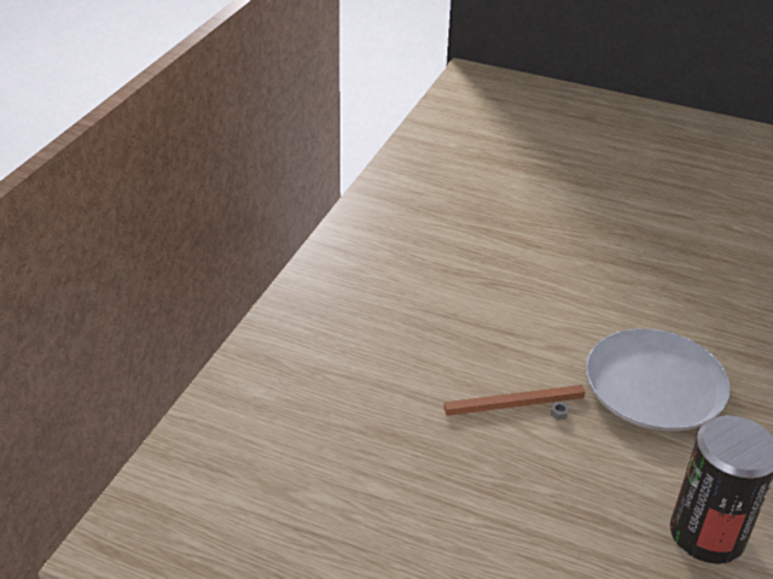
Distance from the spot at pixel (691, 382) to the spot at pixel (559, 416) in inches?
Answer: 5.9in
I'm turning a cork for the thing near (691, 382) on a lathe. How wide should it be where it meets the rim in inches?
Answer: 5.5in
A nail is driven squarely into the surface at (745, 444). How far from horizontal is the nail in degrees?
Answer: 90 degrees
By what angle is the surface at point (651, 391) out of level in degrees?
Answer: 0 degrees
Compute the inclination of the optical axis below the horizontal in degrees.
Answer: 40 degrees
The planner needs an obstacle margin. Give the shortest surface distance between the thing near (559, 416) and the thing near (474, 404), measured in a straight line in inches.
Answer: 0.3in
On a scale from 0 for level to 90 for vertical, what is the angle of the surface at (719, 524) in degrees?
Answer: 90 degrees
